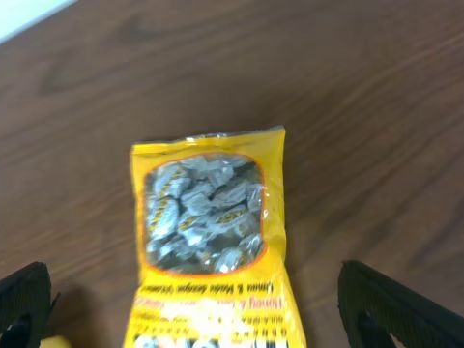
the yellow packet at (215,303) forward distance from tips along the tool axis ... 60mm
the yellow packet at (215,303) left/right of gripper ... right
